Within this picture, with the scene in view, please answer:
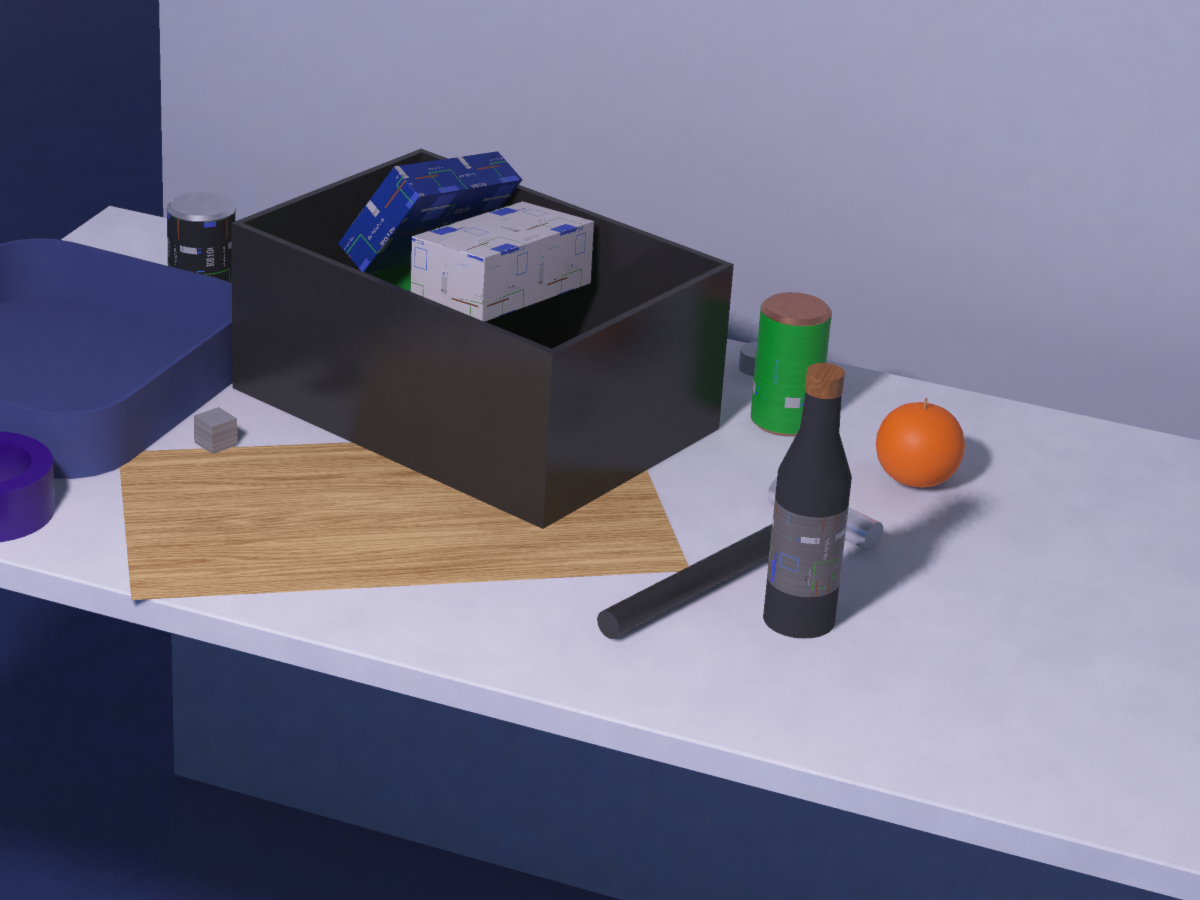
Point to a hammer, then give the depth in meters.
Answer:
(715, 573), 2.287 meters

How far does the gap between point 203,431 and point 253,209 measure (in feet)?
2.07

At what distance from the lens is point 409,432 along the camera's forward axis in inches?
95.97

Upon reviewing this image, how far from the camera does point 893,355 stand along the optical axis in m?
2.83

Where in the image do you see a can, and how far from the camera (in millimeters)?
[787, 358], 2510 millimeters

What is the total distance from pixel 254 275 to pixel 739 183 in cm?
56.7

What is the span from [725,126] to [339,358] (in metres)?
0.55

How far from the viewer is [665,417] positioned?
247.2 centimetres

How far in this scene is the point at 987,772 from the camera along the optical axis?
2.09m

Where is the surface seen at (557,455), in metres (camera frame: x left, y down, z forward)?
(0.037, 0.005, 2.351)

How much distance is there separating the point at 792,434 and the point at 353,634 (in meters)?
0.54

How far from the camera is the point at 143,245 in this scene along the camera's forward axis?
284.6 centimetres

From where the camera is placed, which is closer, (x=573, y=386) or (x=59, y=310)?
(x=573, y=386)

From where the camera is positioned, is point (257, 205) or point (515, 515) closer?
point (515, 515)

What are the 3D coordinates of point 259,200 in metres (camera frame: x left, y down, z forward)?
(0.378, -0.277, 3.026)

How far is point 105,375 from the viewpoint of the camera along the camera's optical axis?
8.442 ft

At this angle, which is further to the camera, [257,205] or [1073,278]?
[257,205]

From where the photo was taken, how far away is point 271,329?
8.227 feet

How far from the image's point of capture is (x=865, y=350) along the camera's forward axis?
2837 mm
